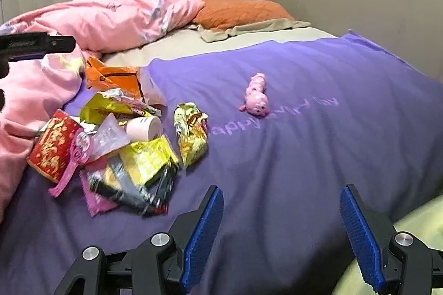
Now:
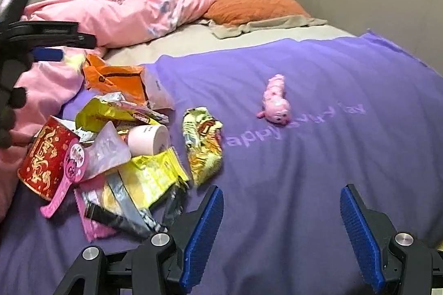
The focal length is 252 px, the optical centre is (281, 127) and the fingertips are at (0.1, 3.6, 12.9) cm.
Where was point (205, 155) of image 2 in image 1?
[193, 139]
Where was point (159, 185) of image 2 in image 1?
[153, 166]
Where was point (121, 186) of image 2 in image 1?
[121, 166]
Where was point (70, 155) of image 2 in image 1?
[76, 142]
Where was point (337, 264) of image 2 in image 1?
[306, 228]
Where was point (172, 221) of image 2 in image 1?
[163, 194]
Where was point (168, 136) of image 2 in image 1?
[161, 127]
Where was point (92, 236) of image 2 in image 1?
[95, 211]
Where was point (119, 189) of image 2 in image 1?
[119, 169]
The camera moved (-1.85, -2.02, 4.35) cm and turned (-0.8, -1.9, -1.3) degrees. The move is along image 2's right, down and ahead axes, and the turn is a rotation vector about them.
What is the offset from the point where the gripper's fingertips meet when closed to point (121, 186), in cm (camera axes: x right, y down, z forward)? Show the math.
In image 1: (121, 166)
Lens distortion: too large to triangulate
Estimated depth ≈ 21.2 cm
Right of the camera ≈ -16.1 cm
Down from the camera ≈ 5.9 cm
Offset = (right, down, depth) - fingertips = (-16.1, 5.9, 21.2) - (0.1, 3.6, 12.9) = (-16.2, 2.3, 8.3) cm
Between the fingers? no
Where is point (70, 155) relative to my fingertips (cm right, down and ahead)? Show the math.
In image 1: (76, 142)
Lens distortion: too large to triangulate
Estimated depth ≈ 20.0 cm
Right of the camera ≈ -22.8 cm
Down from the camera ≈ 3.0 cm
Offset = (right, down, depth) - fingertips = (-22.8, 3.0, 20.0) - (0.1, 3.6, 12.9) = (-22.9, -0.6, 7.1) cm
Between the fingers? no
